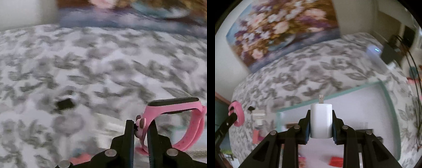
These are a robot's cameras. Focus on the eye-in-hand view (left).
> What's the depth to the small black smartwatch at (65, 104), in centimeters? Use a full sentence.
The camera sees the small black smartwatch at (65, 104) at a depth of 27.9 centimeters.
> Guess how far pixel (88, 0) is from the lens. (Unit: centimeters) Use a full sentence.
Along the camera's viewing axis, pixel (88, 0) is 37.5 centimeters out.
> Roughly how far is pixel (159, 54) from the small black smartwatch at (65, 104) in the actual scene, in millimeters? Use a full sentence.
The distance from pixel (159, 54) to the small black smartwatch at (65, 104) is 245 millimeters.
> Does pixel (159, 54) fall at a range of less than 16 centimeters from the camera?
no
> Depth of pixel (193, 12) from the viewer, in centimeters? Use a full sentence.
Pixel (193, 12) sits 31.7 centimeters from the camera.
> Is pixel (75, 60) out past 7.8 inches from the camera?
yes
